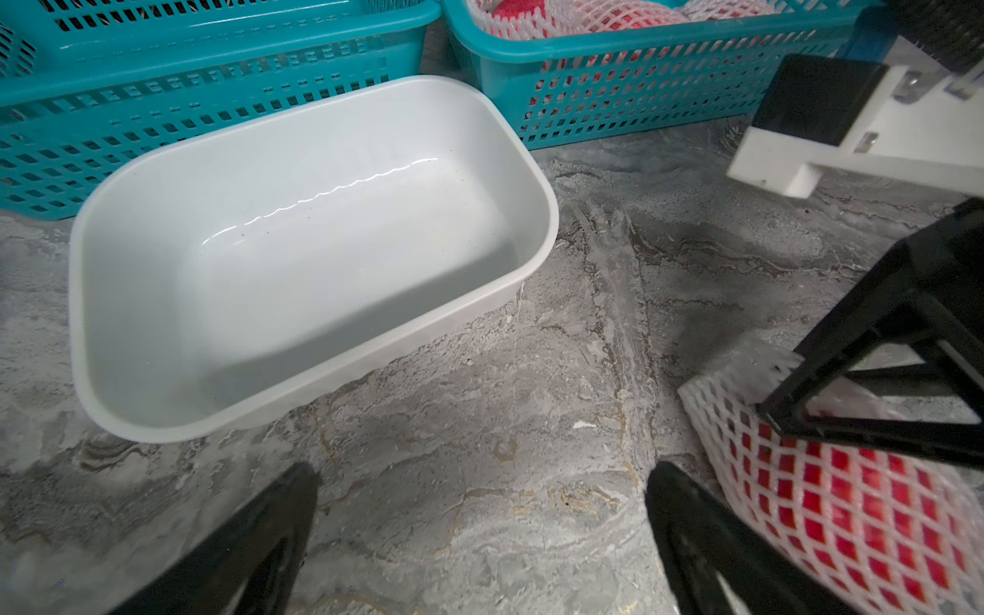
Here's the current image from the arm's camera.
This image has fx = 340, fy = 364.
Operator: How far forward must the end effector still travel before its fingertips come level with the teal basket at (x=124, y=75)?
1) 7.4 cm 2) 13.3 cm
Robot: 2) 13.3 cm
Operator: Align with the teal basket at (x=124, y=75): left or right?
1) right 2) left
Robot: 2) left
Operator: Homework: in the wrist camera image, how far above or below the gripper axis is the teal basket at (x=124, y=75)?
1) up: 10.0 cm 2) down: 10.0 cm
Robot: 1) up: 10.0 cm
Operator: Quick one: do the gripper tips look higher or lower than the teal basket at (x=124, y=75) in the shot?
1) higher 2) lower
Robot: 2) lower
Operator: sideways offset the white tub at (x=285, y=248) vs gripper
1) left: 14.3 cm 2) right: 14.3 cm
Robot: 1) left: 14.3 cm
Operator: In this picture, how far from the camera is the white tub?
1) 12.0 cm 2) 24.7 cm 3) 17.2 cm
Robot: 2) 24.7 cm
